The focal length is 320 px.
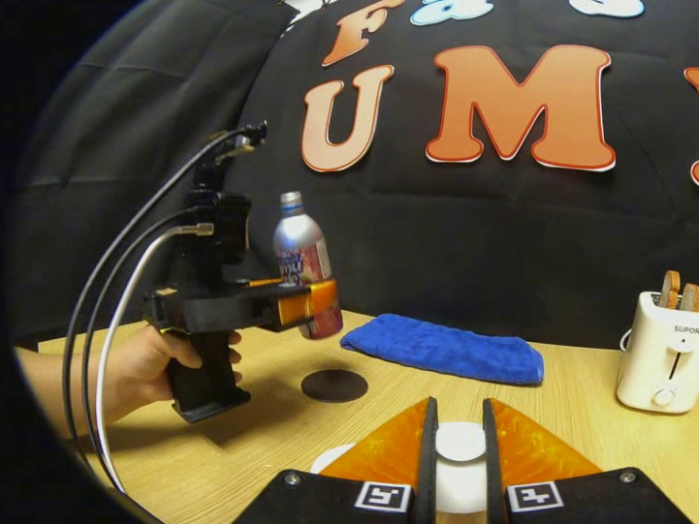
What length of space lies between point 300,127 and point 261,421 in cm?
80.9

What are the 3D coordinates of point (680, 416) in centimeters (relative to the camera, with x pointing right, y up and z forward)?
(38.5, -23.5, 16.9)

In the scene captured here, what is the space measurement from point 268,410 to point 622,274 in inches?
23.15

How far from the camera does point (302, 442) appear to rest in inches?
10.97

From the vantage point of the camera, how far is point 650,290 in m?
0.33

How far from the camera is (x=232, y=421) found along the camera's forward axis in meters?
0.31

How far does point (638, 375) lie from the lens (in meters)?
0.23

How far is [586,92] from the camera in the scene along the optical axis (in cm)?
33.9

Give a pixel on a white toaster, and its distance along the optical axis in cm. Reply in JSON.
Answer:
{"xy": [669, 352], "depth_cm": 19.2}

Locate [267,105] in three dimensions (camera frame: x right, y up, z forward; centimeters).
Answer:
(-33.9, 60.2, 94.4)

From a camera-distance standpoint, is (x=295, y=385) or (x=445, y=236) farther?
(x=445, y=236)

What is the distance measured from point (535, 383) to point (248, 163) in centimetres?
107.0

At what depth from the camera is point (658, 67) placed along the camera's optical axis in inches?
8.67

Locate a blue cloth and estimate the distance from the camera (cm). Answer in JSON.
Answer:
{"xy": [446, 350], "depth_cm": 48.6}

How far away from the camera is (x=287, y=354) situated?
0.52 metres

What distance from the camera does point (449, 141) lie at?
1.765 ft

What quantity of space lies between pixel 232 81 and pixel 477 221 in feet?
3.44

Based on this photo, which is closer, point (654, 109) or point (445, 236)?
point (654, 109)

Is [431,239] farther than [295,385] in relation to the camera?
Yes
